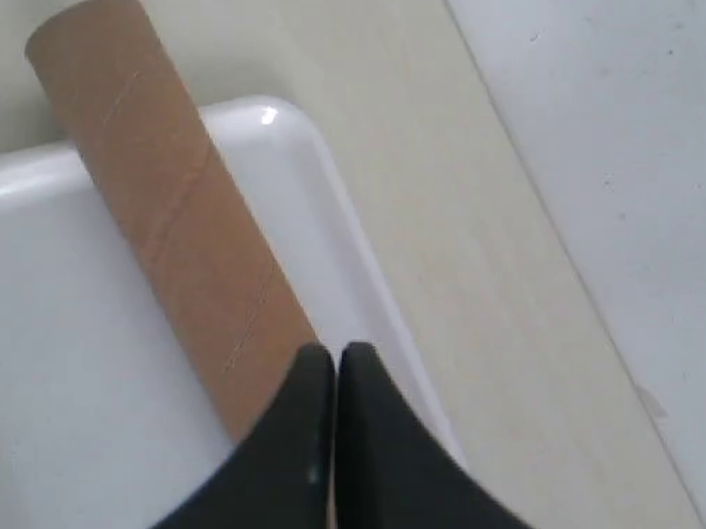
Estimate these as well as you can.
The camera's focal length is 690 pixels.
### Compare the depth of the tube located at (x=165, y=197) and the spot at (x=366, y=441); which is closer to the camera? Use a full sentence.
The nearer to the camera, of the tube located at (x=165, y=197) and the spot at (x=366, y=441), is the spot at (x=366, y=441).

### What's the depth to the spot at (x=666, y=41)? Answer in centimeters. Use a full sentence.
The range from the camera to the spot at (x=666, y=41) is 33.1 centimeters.

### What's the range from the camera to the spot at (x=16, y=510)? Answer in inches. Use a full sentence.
The range from the camera to the spot at (x=16, y=510) is 10.4 inches.

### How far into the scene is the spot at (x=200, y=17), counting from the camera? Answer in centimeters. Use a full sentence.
The spot at (x=200, y=17) is at a depth of 35.2 centimeters.

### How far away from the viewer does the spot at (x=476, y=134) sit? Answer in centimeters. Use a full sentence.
The distance between the lens and the spot at (x=476, y=134) is 41.9 centimeters.

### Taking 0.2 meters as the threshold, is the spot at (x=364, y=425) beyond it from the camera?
No.

